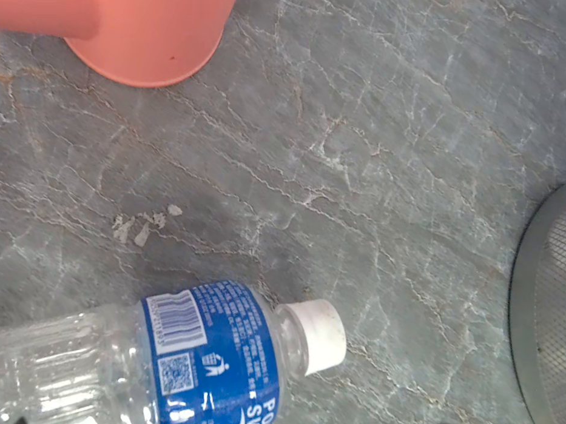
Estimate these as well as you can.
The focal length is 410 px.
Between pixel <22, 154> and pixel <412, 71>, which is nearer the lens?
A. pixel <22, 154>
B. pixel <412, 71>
A
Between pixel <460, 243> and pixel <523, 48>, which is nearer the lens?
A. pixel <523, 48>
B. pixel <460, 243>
B
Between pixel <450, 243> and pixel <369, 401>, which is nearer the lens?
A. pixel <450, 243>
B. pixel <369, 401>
B
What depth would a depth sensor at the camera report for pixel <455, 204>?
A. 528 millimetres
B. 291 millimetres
B
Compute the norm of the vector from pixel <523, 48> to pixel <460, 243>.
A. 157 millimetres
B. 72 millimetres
A
